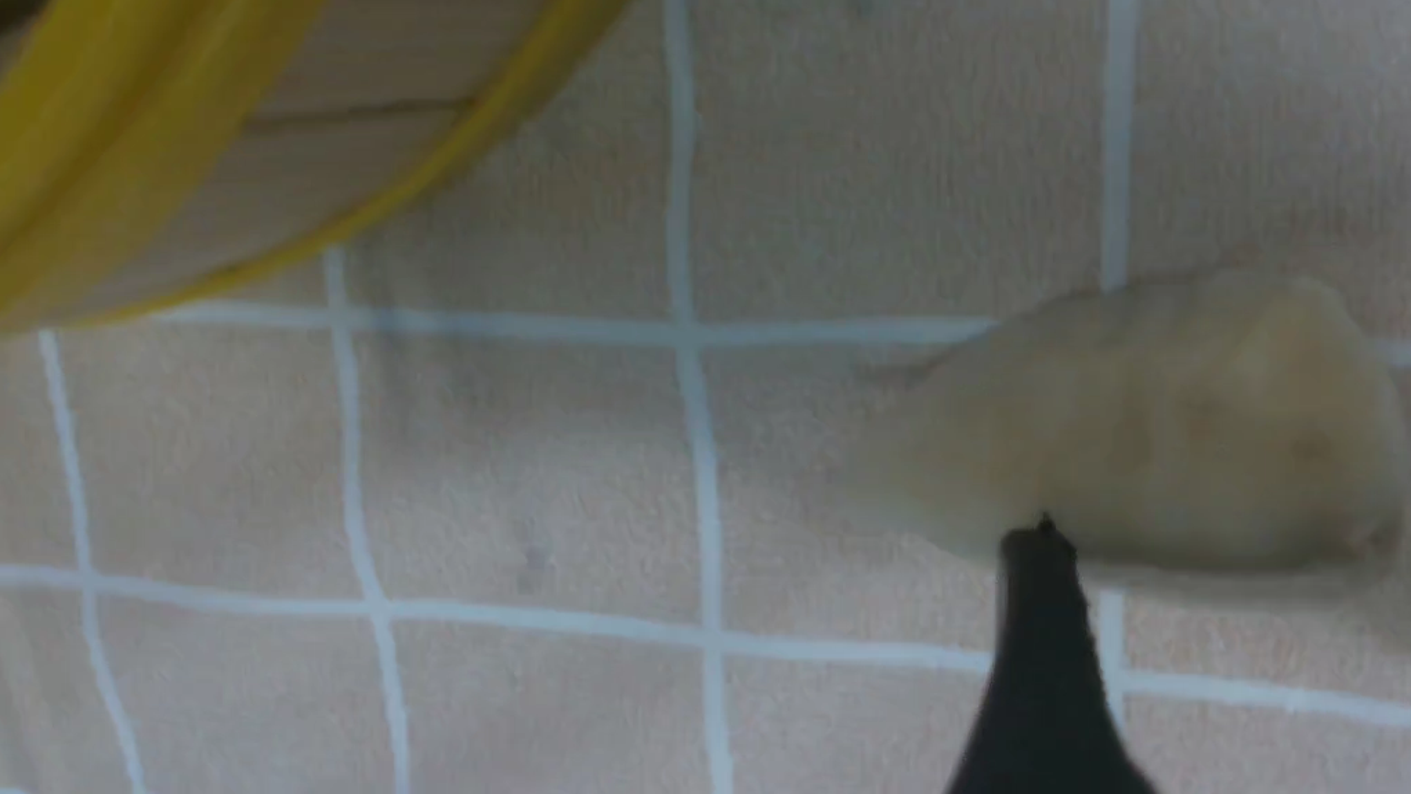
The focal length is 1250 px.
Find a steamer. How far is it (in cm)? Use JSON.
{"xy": [362, 61], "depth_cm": 10.7}
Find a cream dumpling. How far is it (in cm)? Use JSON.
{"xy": [1150, 426], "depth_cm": 13.2}
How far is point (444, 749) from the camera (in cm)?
17.5
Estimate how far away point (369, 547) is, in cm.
17.1
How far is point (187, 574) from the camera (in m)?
0.180
